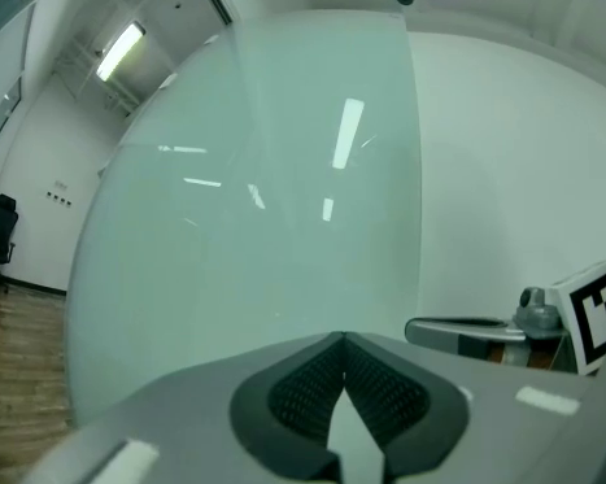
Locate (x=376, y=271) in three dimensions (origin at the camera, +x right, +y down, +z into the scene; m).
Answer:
(0.151, 0.063, 0.381)

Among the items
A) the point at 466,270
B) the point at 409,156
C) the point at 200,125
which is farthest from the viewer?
the point at 200,125

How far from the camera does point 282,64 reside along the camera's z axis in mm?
534

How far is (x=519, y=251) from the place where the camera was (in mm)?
243

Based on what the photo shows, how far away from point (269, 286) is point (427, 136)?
1.719 feet

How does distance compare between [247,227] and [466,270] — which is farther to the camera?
[247,227]

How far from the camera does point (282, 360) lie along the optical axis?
80 millimetres

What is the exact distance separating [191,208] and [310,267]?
0.34m

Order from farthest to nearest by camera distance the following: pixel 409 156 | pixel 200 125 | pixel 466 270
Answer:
pixel 200 125
pixel 409 156
pixel 466 270

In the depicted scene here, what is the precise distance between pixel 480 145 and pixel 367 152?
29.1cm

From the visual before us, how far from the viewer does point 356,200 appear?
42.0 cm

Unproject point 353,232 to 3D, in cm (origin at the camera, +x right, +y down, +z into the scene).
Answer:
(10.8, -2.0, 41.0)

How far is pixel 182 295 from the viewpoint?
17.69 inches

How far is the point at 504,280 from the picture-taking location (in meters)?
0.25

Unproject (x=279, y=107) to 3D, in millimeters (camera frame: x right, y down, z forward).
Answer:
(-79, -379, 495)

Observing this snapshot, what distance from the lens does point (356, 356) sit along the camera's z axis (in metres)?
0.09

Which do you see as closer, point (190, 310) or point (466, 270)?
point (466, 270)

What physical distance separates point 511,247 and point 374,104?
1.666 feet

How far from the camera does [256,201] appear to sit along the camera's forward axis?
1.482 ft

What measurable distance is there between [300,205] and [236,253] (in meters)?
0.18

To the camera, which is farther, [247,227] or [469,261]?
[247,227]

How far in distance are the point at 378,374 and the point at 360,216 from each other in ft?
1.22

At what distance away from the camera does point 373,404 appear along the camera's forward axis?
0.07 meters
